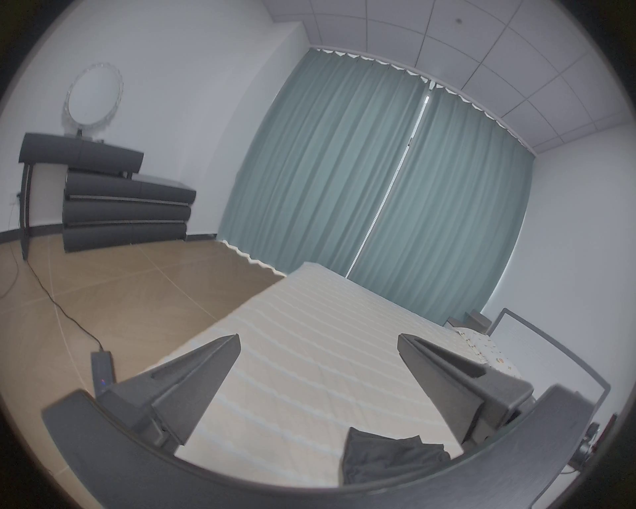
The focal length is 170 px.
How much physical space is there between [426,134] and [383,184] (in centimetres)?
76.0

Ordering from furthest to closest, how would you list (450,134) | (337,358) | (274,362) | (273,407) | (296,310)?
1. (450,134)
2. (296,310)
3. (337,358)
4. (274,362)
5. (273,407)

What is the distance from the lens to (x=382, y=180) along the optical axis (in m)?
1.55

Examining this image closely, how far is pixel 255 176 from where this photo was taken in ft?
5.89

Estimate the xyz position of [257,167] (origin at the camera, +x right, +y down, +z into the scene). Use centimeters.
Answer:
(-67.7, -99.6, 177.6)

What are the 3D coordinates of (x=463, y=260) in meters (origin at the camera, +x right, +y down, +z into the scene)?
(1.551, 0.057, 1.480)

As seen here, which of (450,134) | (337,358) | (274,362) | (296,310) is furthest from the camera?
(450,134)

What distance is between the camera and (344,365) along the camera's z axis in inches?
19.18

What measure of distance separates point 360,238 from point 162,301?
166.8 centimetres

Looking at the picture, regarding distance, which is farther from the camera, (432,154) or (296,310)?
(432,154)

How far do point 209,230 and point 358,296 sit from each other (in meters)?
1.81

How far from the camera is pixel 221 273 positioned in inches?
55.92

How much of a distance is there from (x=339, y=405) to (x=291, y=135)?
2.17 meters

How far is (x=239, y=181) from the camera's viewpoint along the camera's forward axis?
6.028 ft

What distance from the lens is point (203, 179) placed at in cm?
144.7

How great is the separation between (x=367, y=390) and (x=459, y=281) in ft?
5.87

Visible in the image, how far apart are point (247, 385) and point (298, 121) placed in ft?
7.25

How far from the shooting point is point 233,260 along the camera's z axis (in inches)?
69.73

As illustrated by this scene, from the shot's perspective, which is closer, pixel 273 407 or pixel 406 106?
pixel 273 407

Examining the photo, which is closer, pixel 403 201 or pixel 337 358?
pixel 337 358

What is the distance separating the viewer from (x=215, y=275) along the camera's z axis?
134.6cm

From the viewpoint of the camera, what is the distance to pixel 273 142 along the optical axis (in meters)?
1.70

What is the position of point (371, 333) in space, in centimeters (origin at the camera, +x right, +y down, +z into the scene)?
(25.7, 37.0, 74.8)
